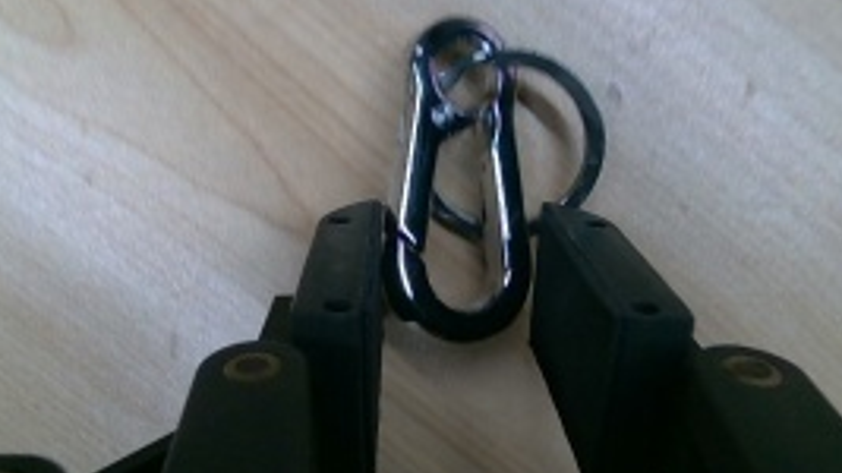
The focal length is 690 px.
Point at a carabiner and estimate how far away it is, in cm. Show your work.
Position in the image: (439, 121)
Edges: (458, 20), (458, 338)
Span in the image = 338 − 20 = 318 px
Real span ≈ 4.8 cm
Distance from the camera = focal length × real span ÷ span in the image = 690 × 4.8 ÷ 318 = 10.4 cm
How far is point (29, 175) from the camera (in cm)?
11.1
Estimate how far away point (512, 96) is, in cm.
9.7
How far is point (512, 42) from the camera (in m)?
0.110
